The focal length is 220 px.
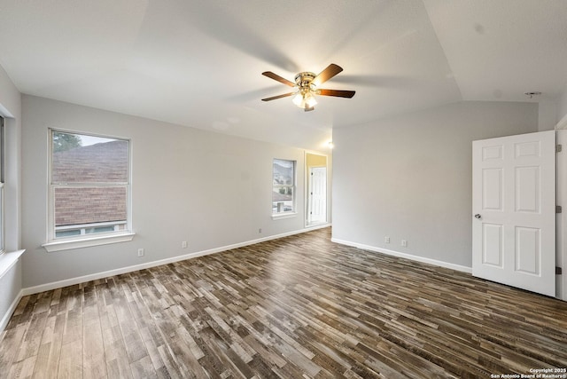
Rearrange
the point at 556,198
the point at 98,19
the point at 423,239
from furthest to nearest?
1. the point at 423,239
2. the point at 556,198
3. the point at 98,19

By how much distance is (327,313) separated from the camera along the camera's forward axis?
7.71 ft

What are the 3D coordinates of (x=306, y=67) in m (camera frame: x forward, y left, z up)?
(2.49, -0.26, 1.41)

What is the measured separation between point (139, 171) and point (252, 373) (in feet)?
11.0

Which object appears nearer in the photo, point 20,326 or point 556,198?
point 20,326

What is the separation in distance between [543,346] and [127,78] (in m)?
5.14

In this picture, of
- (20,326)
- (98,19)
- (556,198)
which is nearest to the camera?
(98,19)

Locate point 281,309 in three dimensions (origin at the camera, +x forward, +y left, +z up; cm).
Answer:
(244, 3, -135)

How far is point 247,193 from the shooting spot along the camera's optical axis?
16.8 feet

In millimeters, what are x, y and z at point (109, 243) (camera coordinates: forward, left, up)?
(3309, 2663, -827)

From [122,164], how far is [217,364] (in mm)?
3292

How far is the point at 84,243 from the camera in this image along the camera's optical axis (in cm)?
311

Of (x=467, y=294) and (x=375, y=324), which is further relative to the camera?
(x=467, y=294)

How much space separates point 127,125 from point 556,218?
6.14 m

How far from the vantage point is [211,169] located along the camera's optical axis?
4.46 m

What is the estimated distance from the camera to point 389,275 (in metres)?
3.35

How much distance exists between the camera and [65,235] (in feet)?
10.1

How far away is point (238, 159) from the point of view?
492 centimetres

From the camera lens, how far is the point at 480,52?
2.12 meters

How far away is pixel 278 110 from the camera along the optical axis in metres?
4.02

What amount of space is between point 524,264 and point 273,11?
13.9 ft

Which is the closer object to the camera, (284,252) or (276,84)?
(276,84)

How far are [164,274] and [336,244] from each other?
3.53 m
